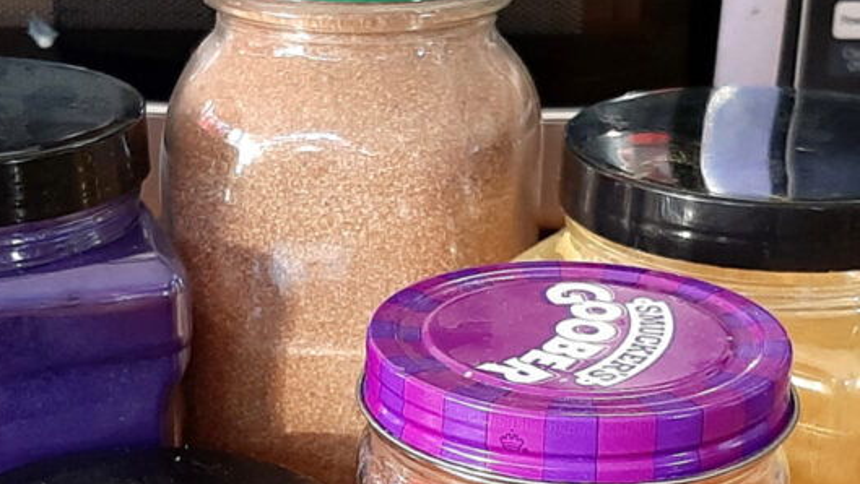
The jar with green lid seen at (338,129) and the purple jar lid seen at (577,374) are 0.12 meters apart.
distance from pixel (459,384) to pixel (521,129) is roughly 0.14 meters
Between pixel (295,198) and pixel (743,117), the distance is 0.10 meters.
